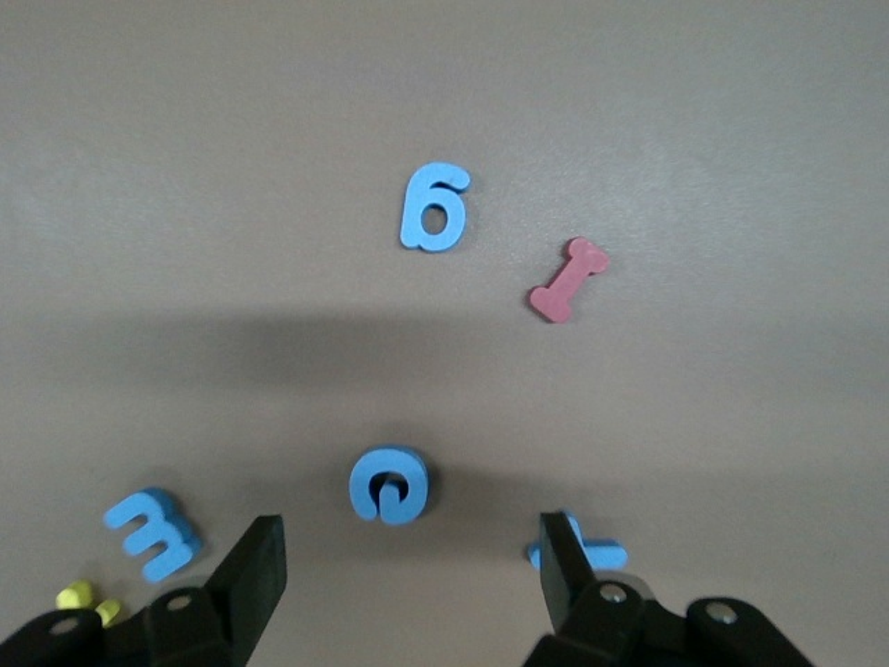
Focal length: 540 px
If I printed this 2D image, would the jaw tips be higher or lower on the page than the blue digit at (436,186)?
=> lower
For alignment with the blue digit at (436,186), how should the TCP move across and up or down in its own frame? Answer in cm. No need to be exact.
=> 1 centimetre to the right, then 11 centimetres up
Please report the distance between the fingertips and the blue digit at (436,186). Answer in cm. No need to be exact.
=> 13 centimetres
